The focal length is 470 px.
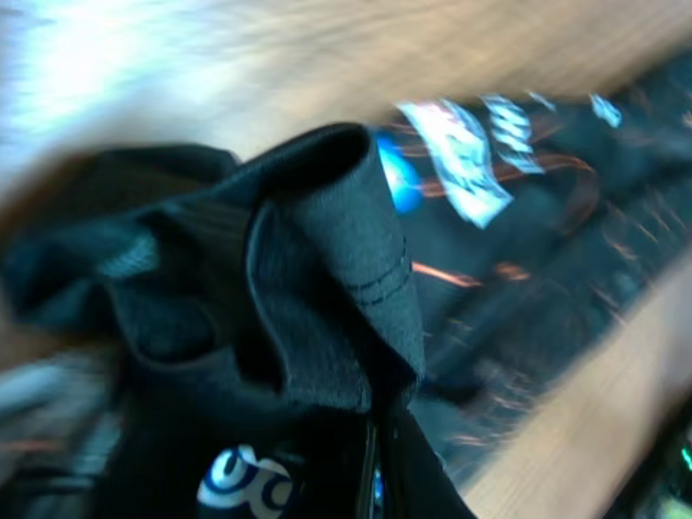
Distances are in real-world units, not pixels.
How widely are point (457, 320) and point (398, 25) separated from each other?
124mm

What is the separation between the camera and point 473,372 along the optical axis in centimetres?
22.4

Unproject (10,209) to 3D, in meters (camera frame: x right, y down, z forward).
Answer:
(-0.070, -0.010, 0.103)

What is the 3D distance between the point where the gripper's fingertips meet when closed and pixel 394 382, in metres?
0.009

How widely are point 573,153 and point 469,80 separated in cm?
9.0

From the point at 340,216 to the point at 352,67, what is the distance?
7.4cm

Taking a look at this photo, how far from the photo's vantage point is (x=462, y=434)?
0.773ft

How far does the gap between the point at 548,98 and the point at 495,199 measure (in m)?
0.06

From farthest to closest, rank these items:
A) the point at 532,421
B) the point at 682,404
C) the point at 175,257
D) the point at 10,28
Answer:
the point at 682,404, the point at 532,421, the point at 175,257, the point at 10,28

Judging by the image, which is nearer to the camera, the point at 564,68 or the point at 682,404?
the point at 564,68

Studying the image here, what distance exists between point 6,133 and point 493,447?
10.44 inches

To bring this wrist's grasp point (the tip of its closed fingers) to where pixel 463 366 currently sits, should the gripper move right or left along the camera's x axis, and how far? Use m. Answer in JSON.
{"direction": "right", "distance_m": 0.049}

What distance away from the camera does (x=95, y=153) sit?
0.11 metres

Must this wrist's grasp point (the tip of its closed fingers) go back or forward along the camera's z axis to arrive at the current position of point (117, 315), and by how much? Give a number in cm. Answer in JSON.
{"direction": "forward", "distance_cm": 2.0}

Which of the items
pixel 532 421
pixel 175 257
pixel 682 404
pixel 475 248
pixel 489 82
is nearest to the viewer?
pixel 175 257

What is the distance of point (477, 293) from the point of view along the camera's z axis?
21.3 centimetres

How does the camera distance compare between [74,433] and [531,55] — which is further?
[531,55]

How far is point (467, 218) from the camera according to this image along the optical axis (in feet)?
0.64

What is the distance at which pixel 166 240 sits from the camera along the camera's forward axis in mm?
115

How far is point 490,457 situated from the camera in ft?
0.89

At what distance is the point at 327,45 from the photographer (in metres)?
0.14

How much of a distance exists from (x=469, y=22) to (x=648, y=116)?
0.564 ft

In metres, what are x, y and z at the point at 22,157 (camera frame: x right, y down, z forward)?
(-0.067, -0.021, 0.101)

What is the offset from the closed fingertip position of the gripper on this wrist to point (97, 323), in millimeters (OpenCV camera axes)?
(-67, -18, 24)

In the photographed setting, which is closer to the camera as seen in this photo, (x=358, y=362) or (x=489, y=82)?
(x=358, y=362)

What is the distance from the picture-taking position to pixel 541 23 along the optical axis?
190 mm

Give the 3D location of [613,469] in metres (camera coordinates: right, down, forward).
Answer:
(0.263, 0.206, 0.437)
